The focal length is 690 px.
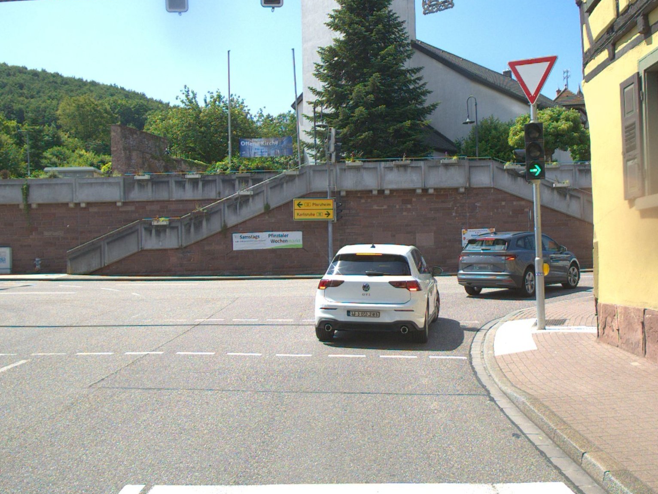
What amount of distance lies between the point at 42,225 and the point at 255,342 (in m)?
31.0

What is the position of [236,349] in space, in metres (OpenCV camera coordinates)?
(-1.31, 1.39, 9.98)

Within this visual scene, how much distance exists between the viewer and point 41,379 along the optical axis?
813 cm

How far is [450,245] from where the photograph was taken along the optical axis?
35.0 meters

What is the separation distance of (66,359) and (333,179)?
2597 cm

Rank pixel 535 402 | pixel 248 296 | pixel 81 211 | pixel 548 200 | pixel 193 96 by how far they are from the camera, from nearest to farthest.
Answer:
pixel 535 402
pixel 248 296
pixel 548 200
pixel 81 211
pixel 193 96

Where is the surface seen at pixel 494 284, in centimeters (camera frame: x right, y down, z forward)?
(419, 91, 1738)

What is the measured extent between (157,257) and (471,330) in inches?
1021

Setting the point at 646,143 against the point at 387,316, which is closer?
the point at 646,143

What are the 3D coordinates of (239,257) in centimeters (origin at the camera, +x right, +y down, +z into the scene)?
(-449, 49, 3520)

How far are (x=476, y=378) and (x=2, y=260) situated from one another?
35331 mm

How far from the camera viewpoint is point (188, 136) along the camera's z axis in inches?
2154

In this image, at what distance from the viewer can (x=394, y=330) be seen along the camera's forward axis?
991 centimetres

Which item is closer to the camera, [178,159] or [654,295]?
[654,295]

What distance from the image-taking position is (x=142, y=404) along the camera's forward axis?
665 centimetres

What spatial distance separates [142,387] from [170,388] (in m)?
0.33

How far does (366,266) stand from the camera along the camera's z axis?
11.9m

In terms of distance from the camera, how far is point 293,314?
47.5 feet

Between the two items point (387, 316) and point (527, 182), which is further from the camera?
point (527, 182)

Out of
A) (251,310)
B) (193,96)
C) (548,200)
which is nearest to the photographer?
(251,310)

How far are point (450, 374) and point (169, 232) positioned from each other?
2872 cm

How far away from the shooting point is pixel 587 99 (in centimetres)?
972

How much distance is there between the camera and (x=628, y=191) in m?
8.38
